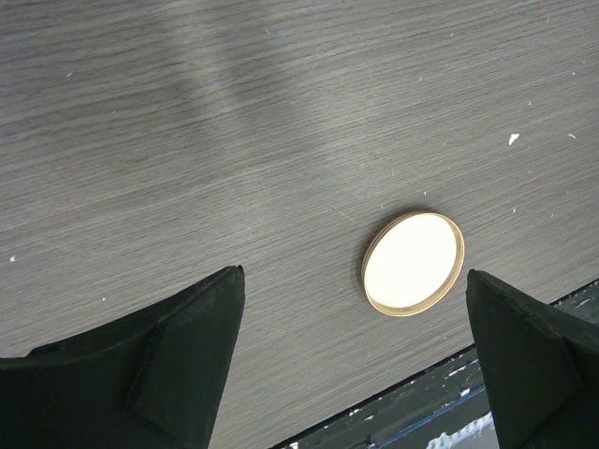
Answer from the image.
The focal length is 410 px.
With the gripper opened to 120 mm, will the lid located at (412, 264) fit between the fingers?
yes

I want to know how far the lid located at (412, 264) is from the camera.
0.305 m

